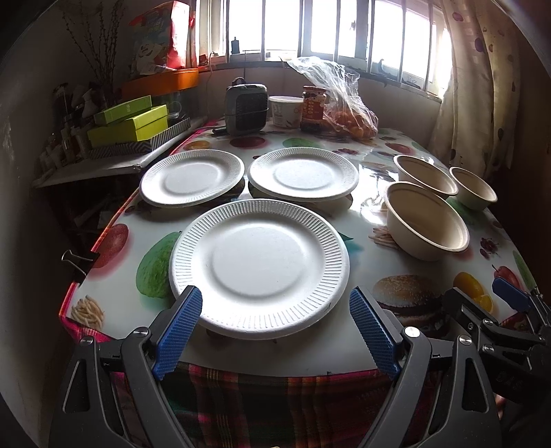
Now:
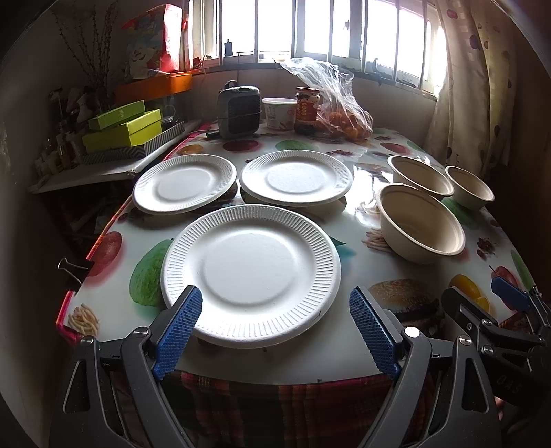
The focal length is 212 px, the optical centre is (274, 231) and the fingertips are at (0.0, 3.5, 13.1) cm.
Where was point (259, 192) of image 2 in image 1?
[267, 187]
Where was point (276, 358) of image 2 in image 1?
[286, 350]
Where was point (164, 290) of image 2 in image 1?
[172, 281]
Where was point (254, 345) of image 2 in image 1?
[264, 336]
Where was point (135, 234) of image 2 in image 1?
[142, 227]
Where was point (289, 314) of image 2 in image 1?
[299, 306]
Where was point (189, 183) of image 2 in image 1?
[196, 177]
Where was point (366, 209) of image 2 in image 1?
[373, 206]
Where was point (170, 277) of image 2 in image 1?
[179, 268]
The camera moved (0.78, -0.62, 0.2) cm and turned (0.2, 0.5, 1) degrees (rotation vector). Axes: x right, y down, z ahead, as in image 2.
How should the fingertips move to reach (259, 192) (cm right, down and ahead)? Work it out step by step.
Same point in image 1: (267, 187)
Lens distortion: small
Without the rotation = (267, 187) rotated by (-0.2, -0.5, -1) degrees = (264, 188)
Parallax in x = 264 - 259 = 5 px, too small to triangulate
Estimated depth: about 28.7 cm
Right of the camera = (x - centre x) * depth / focal length = (259 - 274) * 28.7 / 212 = -2.0 cm
Down from the camera = (y - centre y) * depth / focal length = (192 - 231) * 28.7 / 212 = -5.3 cm
Offset = (right, down, depth) - fingertips = (-2.0, -5.3, 28.7) - (0.0, 3.5, 13.1) = (-2.0, -8.8, 15.6) cm
Between the fingers? no
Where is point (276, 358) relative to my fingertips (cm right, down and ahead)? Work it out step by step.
Same point in image 1: (286, 350)
Lens distortion: too large to triangulate
Estimated depth: about 14.1 cm
Right of the camera: about 0.2 cm
Down from the camera: about 9.8 cm
Offset = (right, down, depth) - fingertips = (0.2, 9.8, 14.1) - (0.0, 3.5, 13.1) = (0.2, 6.3, 1.0) cm
Between the fingers? no
